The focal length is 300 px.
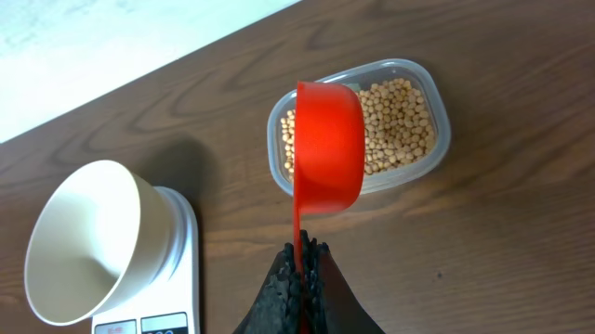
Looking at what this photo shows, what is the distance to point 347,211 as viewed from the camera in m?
0.318

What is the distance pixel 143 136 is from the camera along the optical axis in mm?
484

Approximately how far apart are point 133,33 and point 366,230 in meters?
0.445

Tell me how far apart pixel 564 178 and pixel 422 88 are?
0.472ft

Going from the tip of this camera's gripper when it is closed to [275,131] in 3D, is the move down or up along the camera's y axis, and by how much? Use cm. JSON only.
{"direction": "up", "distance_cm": 6.9}

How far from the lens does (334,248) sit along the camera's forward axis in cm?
31.1

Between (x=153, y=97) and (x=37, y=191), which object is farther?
(x=37, y=191)

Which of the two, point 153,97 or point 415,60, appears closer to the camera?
point 415,60

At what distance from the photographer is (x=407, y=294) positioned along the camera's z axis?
0.271m

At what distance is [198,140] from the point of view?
43.5 cm

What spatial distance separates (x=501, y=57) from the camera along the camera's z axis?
12.32 inches

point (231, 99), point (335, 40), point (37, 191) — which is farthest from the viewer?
point (37, 191)

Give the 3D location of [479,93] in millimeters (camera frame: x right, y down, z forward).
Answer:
(190, -75, 309)

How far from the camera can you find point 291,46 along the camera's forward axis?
42.8 cm

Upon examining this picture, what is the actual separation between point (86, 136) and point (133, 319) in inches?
14.15

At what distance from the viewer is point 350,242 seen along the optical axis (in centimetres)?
30.6

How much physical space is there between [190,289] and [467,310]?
0.901 ft

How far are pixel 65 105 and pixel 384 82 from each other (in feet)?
1.978

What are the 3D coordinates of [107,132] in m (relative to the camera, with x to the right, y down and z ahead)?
(-0.329, -0.059, 0.527)

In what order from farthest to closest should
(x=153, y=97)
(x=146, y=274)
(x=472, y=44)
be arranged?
(x=153, y=97) → (x=472, y=44) → (x=146, y=274)

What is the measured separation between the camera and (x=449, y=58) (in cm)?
33.4

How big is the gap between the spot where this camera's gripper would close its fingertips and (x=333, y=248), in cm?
22.6

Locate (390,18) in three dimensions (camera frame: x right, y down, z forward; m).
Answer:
(0.121, -0.188, 0.382)

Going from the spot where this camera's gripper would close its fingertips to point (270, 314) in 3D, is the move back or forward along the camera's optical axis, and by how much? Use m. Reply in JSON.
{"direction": "back", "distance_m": 0.032}

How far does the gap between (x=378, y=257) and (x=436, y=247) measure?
2.09 inches

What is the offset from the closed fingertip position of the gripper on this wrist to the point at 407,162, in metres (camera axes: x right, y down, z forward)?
(0.096, -0.037, 0.161)
